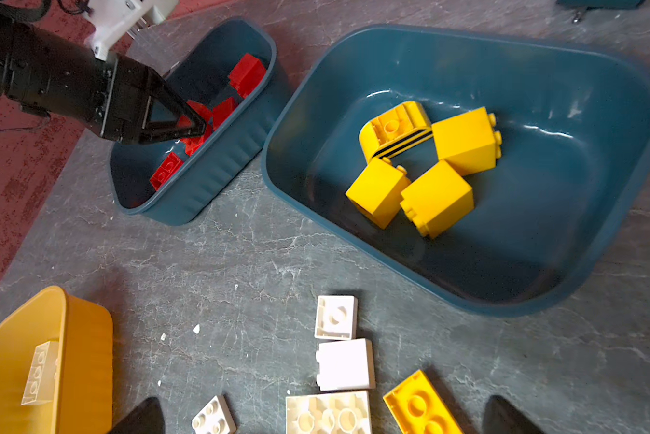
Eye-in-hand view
1. To widen the gap between the yellow brick located at (468, 141) and the white lego located at (327, 419) by moving only the white lego located at (327, 419), should it be shoved right or left in the image?
A: right
B: left
B
2. Plotting raw top-origin pixel (x, y) centers on a standard y-up chart, which point sits nearer the chart's bottom, the white lego located at (327, 419) or the yellow brick located at (468, 141)?
A: the yellow brick
B: the white lego
A
3. Setting something down next to the white lego located at (327, 419) but not between the white lego located at (327, 419) and the yellow brick located at (468, 141), which side of the white lego located at (327, 419) should it go, right or left?
A: left
B: right
A
